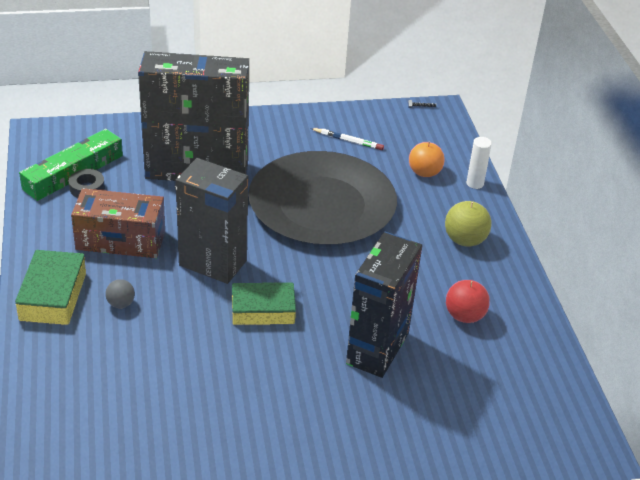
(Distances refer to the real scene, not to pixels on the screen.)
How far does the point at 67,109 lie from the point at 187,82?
6.497 feet

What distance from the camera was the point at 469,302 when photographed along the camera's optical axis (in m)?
1.591

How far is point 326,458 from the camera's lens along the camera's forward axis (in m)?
1.427

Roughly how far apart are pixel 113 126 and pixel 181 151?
215 mm

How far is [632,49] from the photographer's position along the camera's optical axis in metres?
4.084

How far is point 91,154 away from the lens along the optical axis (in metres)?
1.832

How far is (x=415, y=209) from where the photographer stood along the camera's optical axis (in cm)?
182.8

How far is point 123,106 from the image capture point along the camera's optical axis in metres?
3.621

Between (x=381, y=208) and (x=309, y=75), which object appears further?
(x=309, y=75)

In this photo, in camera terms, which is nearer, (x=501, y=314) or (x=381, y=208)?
(x=501, y=314)

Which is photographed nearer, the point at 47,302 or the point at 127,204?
the point at 47,302

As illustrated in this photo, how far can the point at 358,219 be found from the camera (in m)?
1.793

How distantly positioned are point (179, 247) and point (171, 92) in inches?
10.09

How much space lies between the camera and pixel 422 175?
6.163ft

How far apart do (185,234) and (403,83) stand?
2.300m

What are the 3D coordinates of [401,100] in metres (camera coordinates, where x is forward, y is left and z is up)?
(2.074, -0.155, 0.266)

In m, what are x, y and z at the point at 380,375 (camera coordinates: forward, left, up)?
(1.536, -0.085, -0.191)
